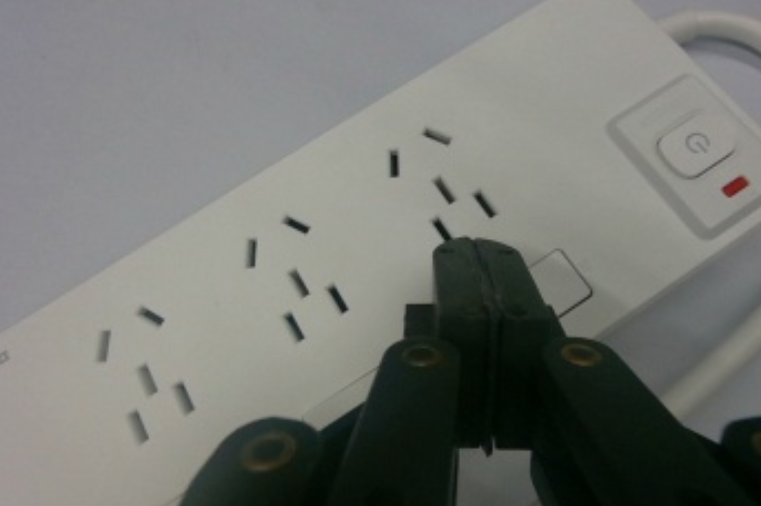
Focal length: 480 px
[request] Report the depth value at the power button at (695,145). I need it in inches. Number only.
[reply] 4.8
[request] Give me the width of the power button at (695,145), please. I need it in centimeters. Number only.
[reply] 1.3
